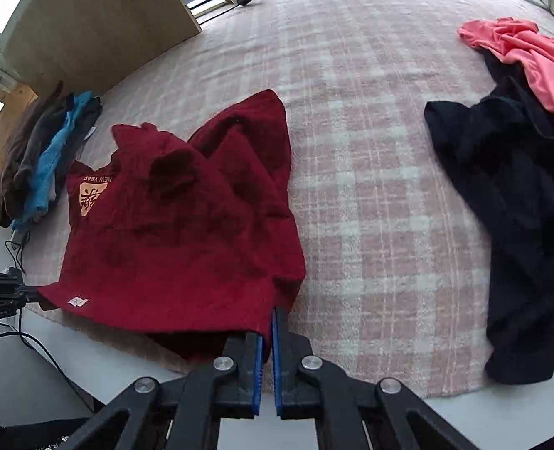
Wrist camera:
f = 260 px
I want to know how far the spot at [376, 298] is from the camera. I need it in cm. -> 14.7
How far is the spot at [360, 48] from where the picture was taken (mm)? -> 228
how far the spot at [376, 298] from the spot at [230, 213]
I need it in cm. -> 10.8
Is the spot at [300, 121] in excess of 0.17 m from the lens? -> Yes.
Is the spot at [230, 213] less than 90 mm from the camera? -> No.
